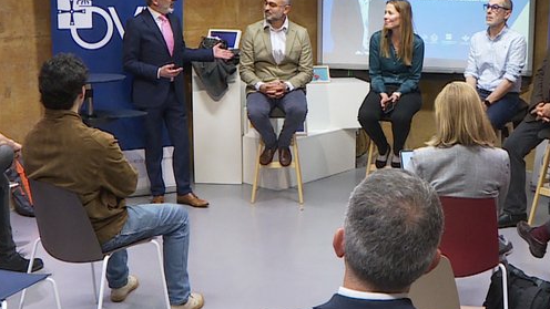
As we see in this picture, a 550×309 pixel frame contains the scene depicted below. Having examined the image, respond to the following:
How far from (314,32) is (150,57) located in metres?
2.18

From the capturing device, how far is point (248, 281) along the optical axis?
433 centimetres

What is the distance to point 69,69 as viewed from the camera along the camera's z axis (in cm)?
341

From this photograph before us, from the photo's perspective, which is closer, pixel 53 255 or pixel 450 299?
pixel 450 299

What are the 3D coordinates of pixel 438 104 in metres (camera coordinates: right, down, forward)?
(0.75, -0.23, 3.59)

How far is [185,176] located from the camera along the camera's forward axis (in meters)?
5.71

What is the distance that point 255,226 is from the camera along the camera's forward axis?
17.2 ft

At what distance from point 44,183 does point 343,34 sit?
4065 millimetres

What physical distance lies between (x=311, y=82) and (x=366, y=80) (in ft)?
2.76

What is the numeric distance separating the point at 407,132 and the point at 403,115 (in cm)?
13

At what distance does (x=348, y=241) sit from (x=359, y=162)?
18.3 feet

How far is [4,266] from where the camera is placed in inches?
175

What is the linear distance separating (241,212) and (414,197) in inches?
160

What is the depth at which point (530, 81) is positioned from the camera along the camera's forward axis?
6.60m

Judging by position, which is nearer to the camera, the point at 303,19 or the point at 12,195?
the point at 12,195

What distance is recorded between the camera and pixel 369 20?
6.85m

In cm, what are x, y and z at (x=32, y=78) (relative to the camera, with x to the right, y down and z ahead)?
(-177, -56, 599)

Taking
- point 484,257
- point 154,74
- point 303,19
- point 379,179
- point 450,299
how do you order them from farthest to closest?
point 303,19
point 154,74
point 484,257
point 450,299
point 379,179

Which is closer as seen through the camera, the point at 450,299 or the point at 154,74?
the point at 450,299

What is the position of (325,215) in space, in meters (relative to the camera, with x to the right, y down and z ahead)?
(0.35, 0.42, 5.46)

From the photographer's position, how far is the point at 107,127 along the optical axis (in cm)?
580

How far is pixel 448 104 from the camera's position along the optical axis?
3.50m

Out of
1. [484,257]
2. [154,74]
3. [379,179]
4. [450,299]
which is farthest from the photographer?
[154,74]
